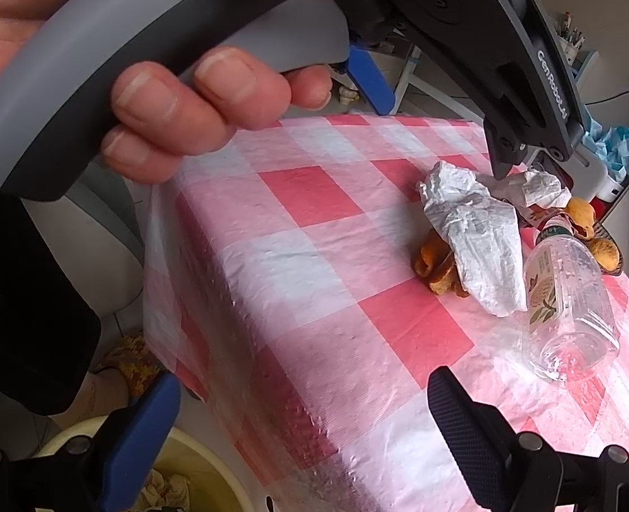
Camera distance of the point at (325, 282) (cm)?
17.8
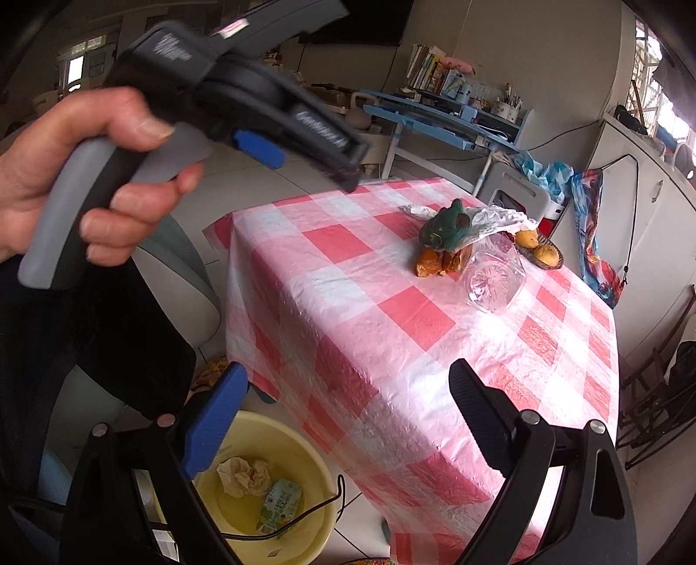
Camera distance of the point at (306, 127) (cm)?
9.9
